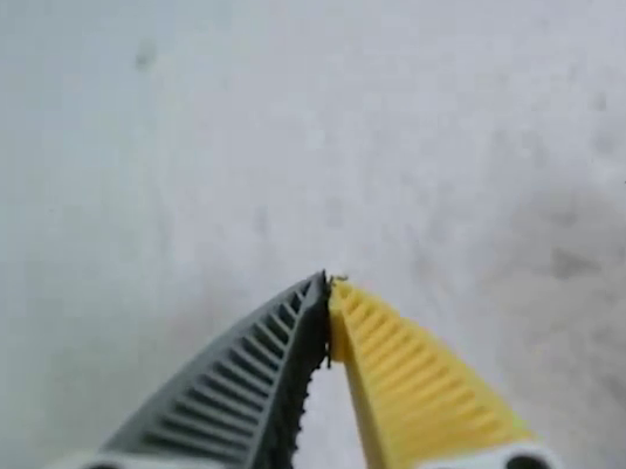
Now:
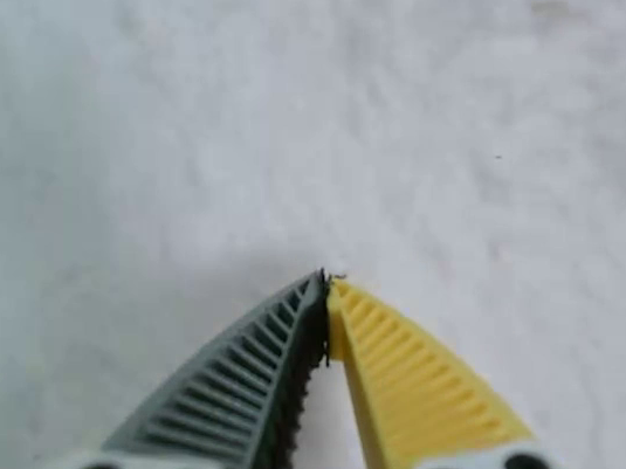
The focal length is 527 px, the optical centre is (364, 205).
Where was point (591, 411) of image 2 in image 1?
out of view
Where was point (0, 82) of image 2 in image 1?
[164, 258]
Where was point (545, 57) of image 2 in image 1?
[568, 290]
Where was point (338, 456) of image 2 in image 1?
out of view
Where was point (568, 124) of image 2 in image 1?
[586, 342]
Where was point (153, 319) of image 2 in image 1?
hidden
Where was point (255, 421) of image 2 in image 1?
on the gripper
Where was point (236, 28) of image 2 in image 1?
[341, 241]
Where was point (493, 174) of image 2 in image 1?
[527, 375]
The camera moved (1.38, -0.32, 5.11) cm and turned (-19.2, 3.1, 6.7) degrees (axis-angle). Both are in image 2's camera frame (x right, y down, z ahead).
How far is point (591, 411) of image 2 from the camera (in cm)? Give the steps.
In image 1: out of view, so can't triangulate
Estimated depth ≈ 12.9 cm
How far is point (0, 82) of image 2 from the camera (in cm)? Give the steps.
In image 1: (164, 258)
Lens distortion: small
Corrected for the turn = (164, 258) rotated by (19.2, -3.1, -6.7) degrees = (124, 105)
Shift in x = 124 - 0 = 124 px
Pixels from centre = 124 - 364 = -240 px
Depth = (focal length · move right - pixels from centre · move ahead) / shift = (527 · 1.38 - (-240) · 5.11) / 124 = (727.26 - (-1226.4)) / 124 = 1953.66 / 124 = 15.8 cm
